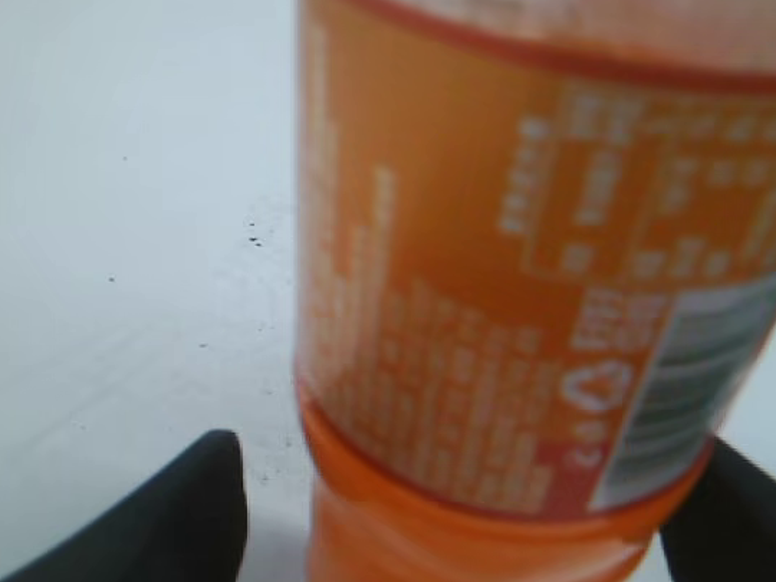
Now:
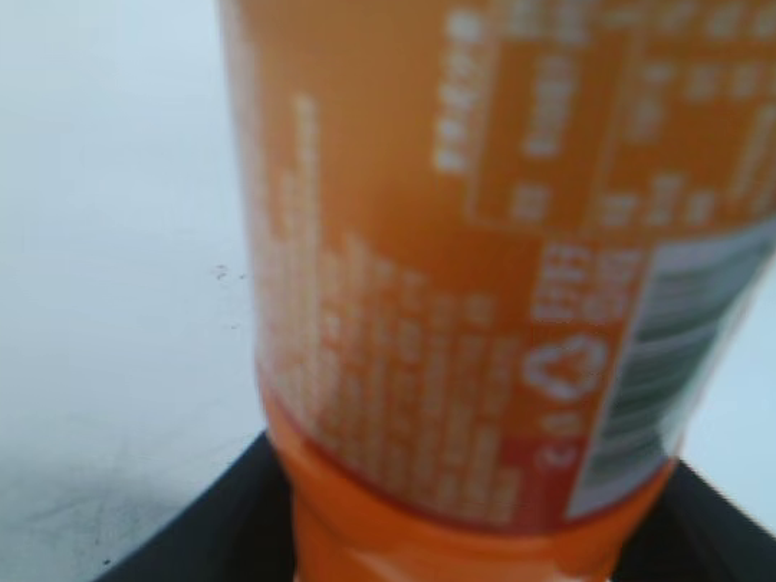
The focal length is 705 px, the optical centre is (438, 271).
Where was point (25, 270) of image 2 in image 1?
[266, 90]
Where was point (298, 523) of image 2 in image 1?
on the gripper
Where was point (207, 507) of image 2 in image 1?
on the gripper
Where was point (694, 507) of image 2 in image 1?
on the gripper
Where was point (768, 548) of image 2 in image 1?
on the gripper
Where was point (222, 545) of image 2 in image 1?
on the gripper
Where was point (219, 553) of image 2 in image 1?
on the gripper
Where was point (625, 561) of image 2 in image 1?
on the gripper
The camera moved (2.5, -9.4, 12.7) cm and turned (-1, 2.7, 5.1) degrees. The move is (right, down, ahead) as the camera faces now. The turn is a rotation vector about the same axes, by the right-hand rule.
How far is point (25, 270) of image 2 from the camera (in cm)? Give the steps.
Same point in image 1: (266, 90)
Lens distortion: small
Without the rotation = (266, 90) rotated by (1, -2.7, -5.1) degrees = (213, 92)
Shift in x = 213 − 25 = 188 px
Pixels from centre = 213 − 438 = -225 px
Depth = (focal length × move right − pixels from centre × move ahead) ÷ shift = (705 × 2.5 − (-225) × 12.7) ÷ 188 = (1762.5 − (-2857.5)) ÷ 188 = 4620 ÷ 188 = 24.6 cm
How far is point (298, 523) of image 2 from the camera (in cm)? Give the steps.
Same point in image 1: it moves with the camera, so can't triangulate
Depth by eye ≈ 10.8 cm
